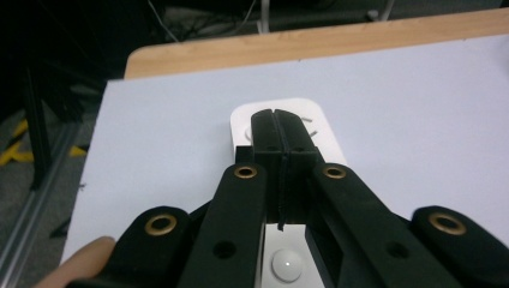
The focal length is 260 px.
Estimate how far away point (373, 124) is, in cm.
22.3
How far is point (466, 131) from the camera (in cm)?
21.5
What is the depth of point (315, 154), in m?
0.08
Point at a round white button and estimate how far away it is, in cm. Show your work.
Location: (287, 267)
Opposite edges: (271, 266), (301, 266)
Size in the image = 301 - 271 = 30 px
True size: about 1.4 cm
Distance = focal length * true size / size in the image = 260 * 1.4 / 30 = 12.1 cm
